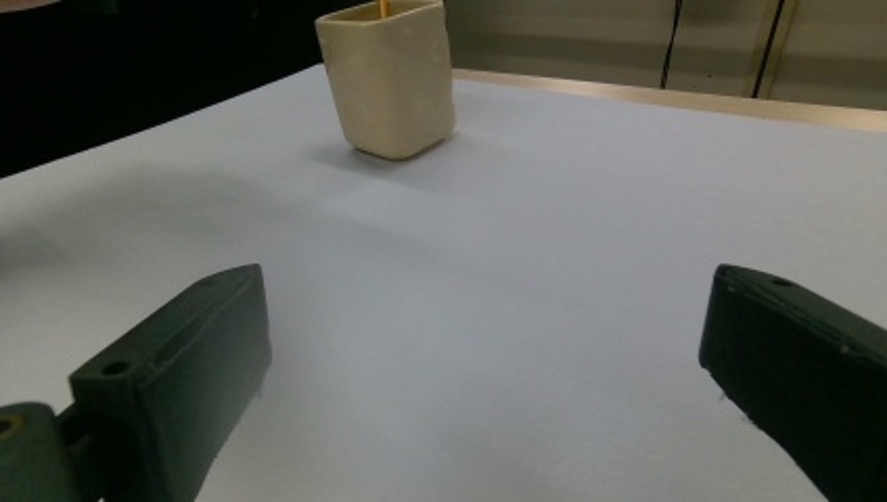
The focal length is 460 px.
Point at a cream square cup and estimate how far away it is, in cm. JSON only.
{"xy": [385, 55], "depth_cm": 32.8}
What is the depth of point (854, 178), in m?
0.284
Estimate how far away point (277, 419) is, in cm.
19.7
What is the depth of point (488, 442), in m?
0.175
